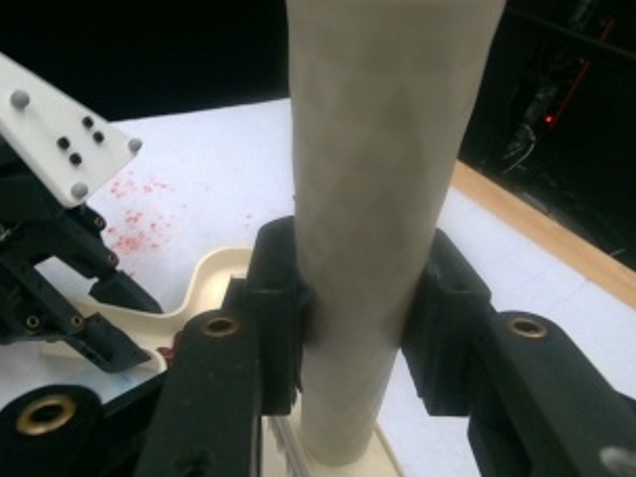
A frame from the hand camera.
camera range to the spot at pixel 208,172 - 0.421 m
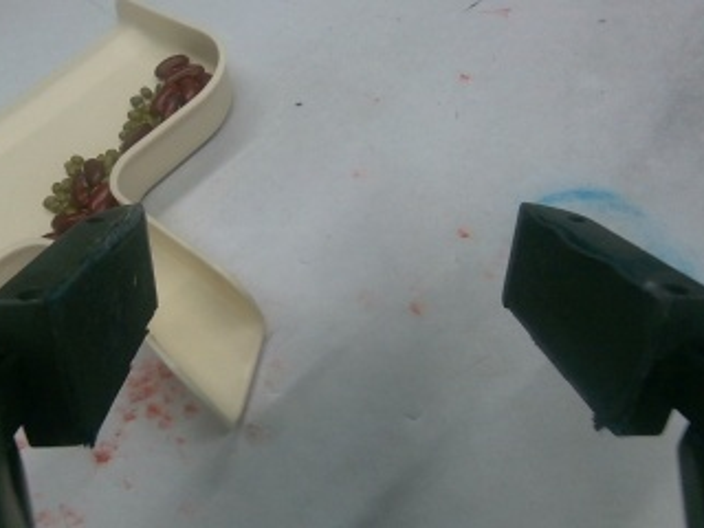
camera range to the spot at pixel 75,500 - 0.114 m
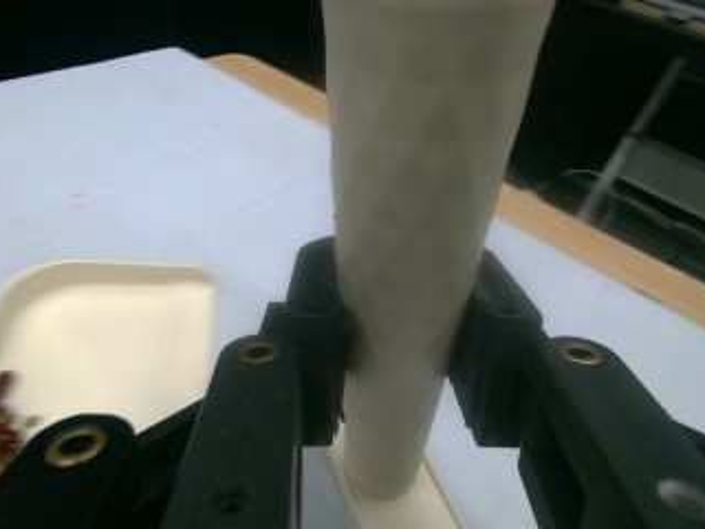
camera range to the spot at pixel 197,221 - 0.332 m
